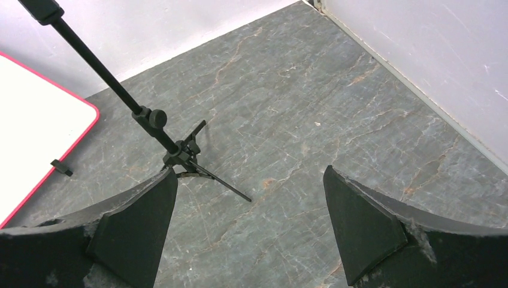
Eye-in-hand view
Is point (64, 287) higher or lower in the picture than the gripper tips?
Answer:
lower
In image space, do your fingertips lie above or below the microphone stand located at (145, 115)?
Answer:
below
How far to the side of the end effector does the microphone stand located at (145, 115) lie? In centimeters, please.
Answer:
left by 11.9 centimetres
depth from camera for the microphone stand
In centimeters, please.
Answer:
about 28.9 centimetres
